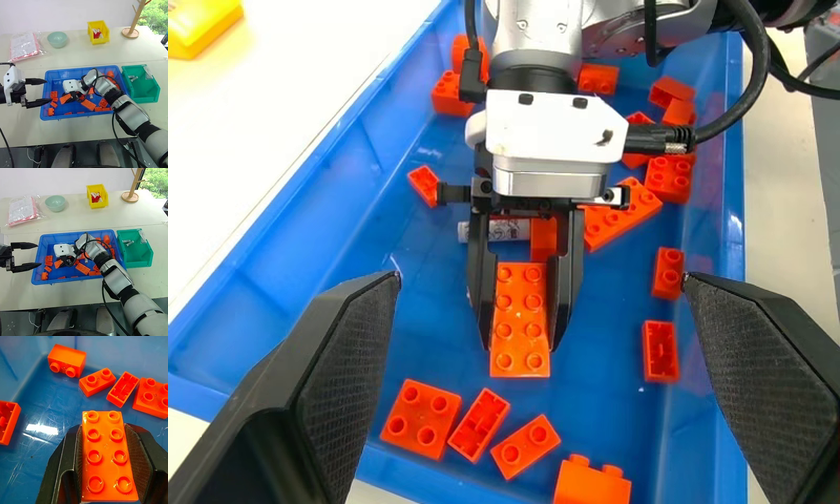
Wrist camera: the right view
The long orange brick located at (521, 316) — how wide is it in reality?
2.9 centimeters
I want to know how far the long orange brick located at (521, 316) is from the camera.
21.4 centimeters
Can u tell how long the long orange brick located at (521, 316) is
6.1 centimeters
